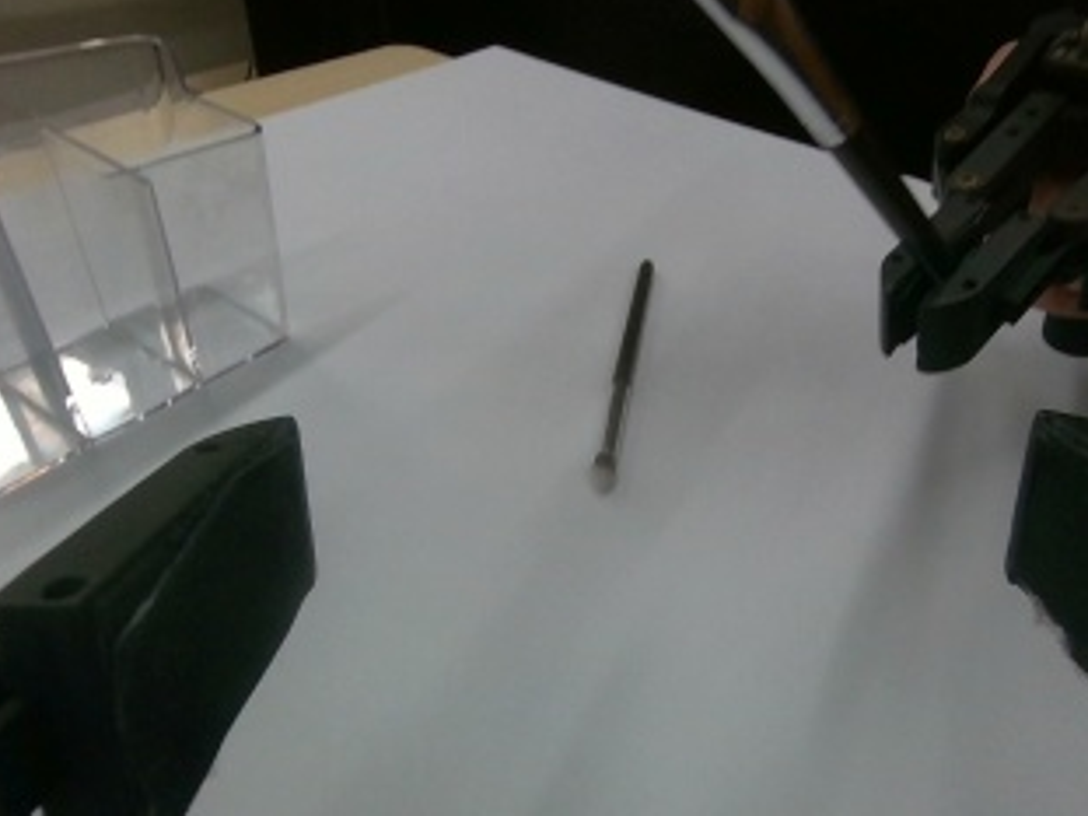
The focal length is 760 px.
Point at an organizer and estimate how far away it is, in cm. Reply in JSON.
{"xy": [61, 257], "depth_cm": 21.0}
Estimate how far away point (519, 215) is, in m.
0.404
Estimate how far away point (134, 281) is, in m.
0.232
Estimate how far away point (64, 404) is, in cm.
23.1
